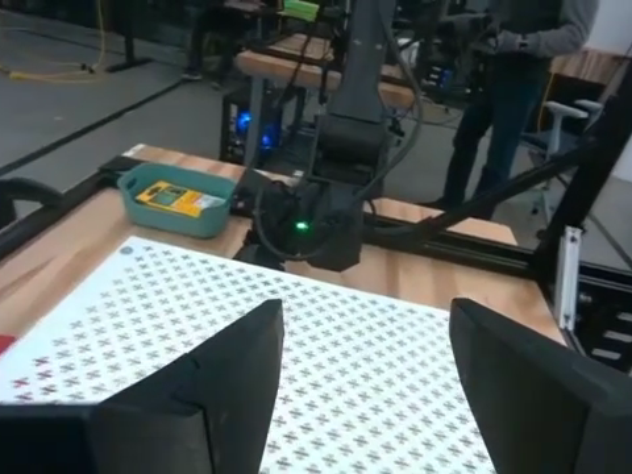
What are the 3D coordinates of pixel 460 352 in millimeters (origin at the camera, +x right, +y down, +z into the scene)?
(34, 27, 98)

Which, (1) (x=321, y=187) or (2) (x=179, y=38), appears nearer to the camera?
(1) (x=321, y=187)

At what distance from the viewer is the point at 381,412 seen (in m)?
0.266

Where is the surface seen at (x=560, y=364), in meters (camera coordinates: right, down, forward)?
(0.040, 0.021, 0.068)

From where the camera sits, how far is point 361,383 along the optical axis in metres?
0.283

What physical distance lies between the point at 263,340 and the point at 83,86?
410.9 centimetres

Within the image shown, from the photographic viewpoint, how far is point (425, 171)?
308.6 cm

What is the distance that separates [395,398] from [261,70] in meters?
1.781

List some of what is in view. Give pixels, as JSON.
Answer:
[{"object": "table", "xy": [427, 96]}]

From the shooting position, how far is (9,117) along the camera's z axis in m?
2.784

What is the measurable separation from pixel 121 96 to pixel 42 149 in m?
1.148

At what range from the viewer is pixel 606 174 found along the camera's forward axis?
0.575 m

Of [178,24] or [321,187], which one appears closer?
[321,187]

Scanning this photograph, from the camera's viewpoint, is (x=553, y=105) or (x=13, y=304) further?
(x=553, y=105)

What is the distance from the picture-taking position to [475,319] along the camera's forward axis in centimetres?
9.0

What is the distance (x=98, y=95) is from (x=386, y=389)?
377.3 centimetres

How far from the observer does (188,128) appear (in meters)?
3.098

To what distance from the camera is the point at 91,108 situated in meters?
3.135
